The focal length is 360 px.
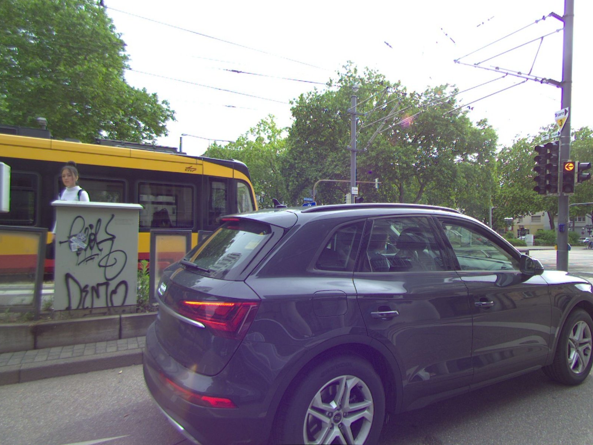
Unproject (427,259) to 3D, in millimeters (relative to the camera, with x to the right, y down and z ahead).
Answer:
(1042, 280, 2819)

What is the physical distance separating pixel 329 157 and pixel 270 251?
140 ft

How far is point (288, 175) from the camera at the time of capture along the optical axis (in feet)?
148

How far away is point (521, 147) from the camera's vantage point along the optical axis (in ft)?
222

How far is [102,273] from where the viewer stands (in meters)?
4.24

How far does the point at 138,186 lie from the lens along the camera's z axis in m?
9.80

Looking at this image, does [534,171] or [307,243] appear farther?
[534,171]

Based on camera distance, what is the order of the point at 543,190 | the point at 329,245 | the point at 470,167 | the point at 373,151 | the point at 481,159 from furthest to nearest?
the point at 481,159, the point at 470,167, the point at 373,151, the point at 543,190, the point at 329,245

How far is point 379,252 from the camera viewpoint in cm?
359

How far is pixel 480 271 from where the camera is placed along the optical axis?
285cm

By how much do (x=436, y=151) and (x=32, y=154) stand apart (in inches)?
1355

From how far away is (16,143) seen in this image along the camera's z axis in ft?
28.7

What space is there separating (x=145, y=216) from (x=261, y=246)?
28.6 feet

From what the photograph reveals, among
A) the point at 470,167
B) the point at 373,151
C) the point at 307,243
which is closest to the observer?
the point at 307,243

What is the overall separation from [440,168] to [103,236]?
118 feet

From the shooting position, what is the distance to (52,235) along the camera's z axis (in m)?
4.10

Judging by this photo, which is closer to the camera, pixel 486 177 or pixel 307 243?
pixel 307 243

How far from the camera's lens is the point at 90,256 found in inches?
165

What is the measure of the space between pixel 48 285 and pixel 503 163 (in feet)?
271

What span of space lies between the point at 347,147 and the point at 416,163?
20833mm

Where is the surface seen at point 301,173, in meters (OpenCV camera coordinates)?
(0.78, -6.64, 51.31)

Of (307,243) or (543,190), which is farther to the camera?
(543,190)

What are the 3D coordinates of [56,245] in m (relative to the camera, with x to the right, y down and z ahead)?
(-2.57, 0.24, 4.10)
